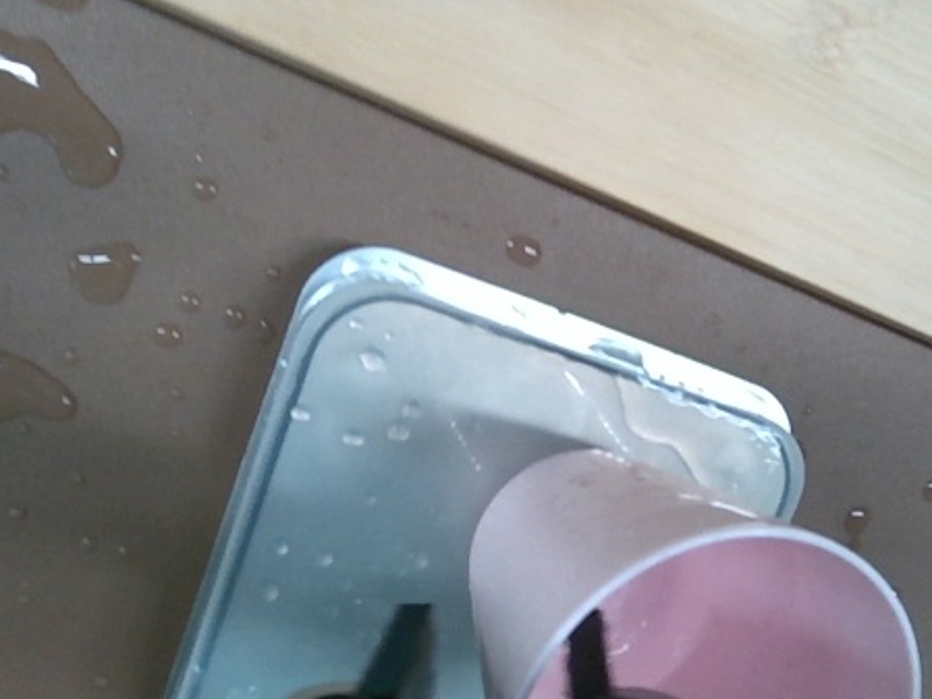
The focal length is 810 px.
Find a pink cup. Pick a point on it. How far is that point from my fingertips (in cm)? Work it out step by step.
Where the fingertips would meet: pixel (497, 684), depth: about 16.4 cm
Pink cup: pixel (742, 614), depth: about 18.8 cm
Forward = object depth - fingertip depth = 18.8 - 16.4 = 2.4 cm
Right of the fingertips: about 5.6 cm
Down from the fingertips: about -0.7 cm
Distance = sqrt(forward^2 + right^2 + down^2) = sqrt(2.4^2 + 5.6^2 + (-0.7)^2) = 6.1 cm
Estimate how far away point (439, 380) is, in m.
0.19
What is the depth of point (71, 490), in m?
0.21
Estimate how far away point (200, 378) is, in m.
0.22
